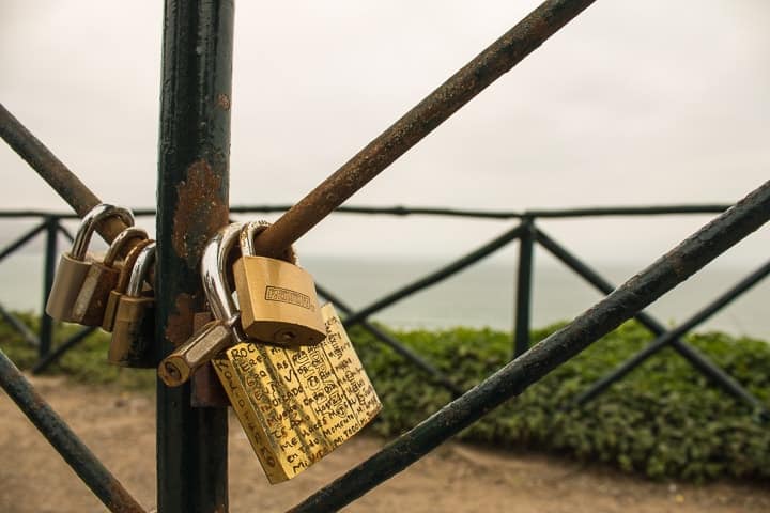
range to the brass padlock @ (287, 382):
16 inches
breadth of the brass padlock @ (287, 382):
2 inches
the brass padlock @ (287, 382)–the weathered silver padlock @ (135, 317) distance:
3 inches
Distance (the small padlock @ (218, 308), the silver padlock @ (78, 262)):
4 inches
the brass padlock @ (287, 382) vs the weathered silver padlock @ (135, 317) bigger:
The brass padlock
